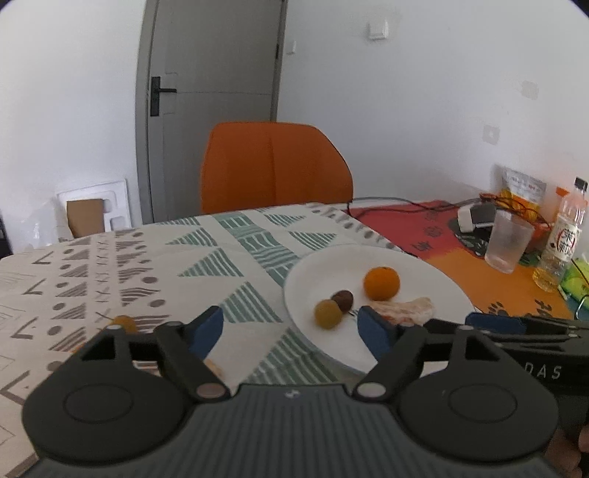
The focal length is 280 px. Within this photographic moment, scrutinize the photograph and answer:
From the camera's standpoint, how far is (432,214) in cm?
63.4

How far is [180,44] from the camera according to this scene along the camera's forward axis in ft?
3.728

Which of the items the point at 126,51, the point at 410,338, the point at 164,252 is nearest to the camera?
the point at 410,338

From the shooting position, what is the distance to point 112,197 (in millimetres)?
1326

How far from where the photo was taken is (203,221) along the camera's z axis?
0.456 m

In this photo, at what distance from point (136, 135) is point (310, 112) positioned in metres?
0.977

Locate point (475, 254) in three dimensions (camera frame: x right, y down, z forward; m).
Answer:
(0.365, 0.019, 0.456)

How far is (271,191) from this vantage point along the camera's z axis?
793mm

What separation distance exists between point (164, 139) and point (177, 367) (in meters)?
1.612

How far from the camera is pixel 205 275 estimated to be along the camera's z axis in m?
0.318

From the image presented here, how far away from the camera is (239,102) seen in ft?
4.903

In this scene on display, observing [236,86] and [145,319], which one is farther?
[236,86]

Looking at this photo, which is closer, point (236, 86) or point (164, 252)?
point (164, 252)

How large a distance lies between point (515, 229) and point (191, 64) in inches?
64.67

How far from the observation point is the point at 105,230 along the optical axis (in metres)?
1.363

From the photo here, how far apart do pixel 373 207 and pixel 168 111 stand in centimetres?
131.1

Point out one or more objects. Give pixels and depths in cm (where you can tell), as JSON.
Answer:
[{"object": "small yellow fruit", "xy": [125, 324]}, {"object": "orange chair", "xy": [274, 171], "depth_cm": 79.8}, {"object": "glass", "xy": [510, 241]}, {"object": "bottle", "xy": [561, 239]}]

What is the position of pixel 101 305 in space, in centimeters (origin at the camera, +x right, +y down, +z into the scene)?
(-20.8, 6.5, 24.1)
